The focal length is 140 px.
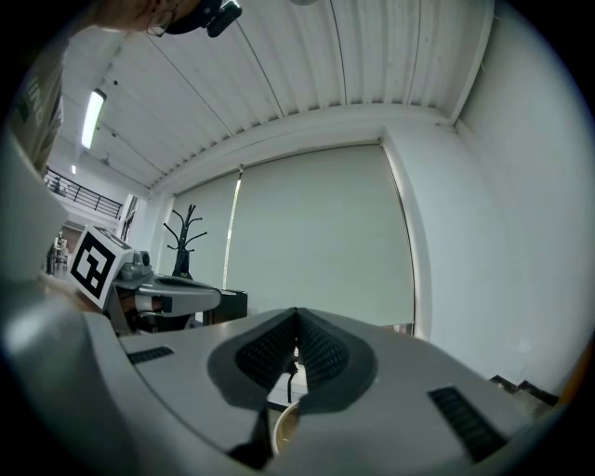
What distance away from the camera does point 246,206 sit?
5.063 feet

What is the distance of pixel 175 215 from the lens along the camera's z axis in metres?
2.062

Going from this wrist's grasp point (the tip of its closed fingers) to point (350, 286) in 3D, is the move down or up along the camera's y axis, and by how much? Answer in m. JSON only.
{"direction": "down", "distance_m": 0.335}

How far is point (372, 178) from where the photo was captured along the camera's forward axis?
122.2 cm

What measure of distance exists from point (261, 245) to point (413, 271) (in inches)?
53.66

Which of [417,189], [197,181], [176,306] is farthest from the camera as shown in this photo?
[197,181]

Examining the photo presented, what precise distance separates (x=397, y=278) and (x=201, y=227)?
2.296 meters

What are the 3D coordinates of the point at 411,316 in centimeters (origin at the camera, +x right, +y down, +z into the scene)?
(88.4, 61.9, 84.3)

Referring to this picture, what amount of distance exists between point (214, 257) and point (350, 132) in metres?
2.112

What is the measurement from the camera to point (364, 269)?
1046 mm

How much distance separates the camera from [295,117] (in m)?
1.333

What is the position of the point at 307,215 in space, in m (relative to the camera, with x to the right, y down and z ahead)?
(0.079, -0.212, 1.304)

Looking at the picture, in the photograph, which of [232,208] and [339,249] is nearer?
[339,249]

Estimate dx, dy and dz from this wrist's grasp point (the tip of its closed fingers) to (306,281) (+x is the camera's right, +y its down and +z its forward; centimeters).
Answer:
(7.0, 31.2, 104.2)

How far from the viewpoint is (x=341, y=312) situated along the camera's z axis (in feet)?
3.300

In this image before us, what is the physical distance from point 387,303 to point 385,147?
153.9 cm

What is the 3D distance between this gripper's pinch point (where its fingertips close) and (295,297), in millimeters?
1126

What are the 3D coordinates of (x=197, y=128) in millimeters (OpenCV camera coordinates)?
(-1411, -1523, 1409)

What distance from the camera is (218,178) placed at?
6.185 feet

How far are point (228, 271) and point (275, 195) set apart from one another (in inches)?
37.65

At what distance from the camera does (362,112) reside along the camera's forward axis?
1104 mm

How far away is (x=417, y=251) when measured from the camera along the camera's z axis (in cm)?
88.9

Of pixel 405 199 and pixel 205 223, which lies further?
pixel 205 223

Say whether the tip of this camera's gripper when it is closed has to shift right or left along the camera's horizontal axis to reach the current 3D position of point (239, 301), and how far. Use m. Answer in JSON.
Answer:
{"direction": "left", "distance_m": 0.431}

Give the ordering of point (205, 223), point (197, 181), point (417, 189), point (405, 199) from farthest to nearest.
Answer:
point (197, 181) → point (205, 223) → point (405, 199) → point (417, 189)

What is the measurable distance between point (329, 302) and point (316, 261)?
0.351 m

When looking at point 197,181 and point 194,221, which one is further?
point 197,181
